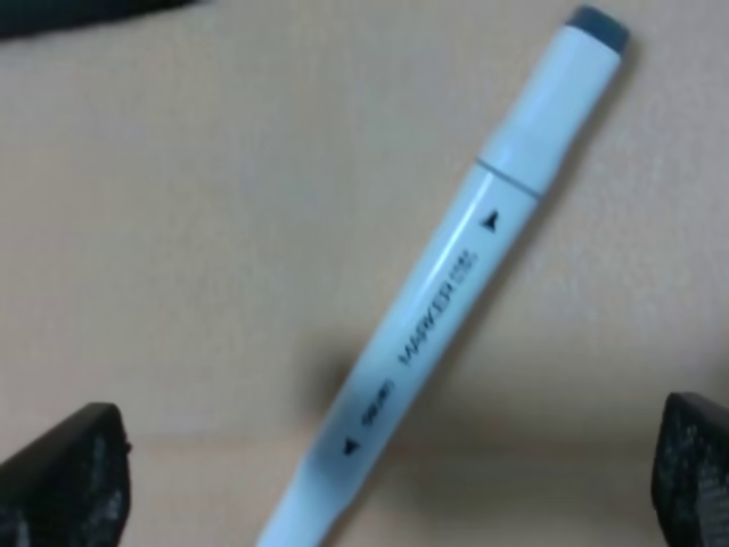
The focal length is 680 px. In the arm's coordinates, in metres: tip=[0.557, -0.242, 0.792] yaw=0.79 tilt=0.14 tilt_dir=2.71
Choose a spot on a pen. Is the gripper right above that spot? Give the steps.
Pen: pixel (509, 177)
Spot straight below the gripper: (389, 370)
Error right in the image: about 0.025 m
Error up in the image: about 0.043 m
Image right, in the arm's axes = (cos(yaw), sin(yaw)) = (cos(0.79), sin(0.79)) = (0.704, 0.710)
Image up, in the arm's axes = (-sin(yaw), cos(yaw)) = (-0.710, 0.704)
Move = error right * image right + error up * image up = 0.025 * (0.704, 0.710) + 0.043 * (-0.710, 0.704) = (-0.013, 0.048) m
New position = tip + move = (0.557, -0.242) + (-0.013, 0.048) = (0.544, -0.194) m
Length of the move = sqrt((-0.013)^2 + 0.048^2) = 0.050 m
Lined up (within 0.02 m)? 0.050 >= 0.02, so no
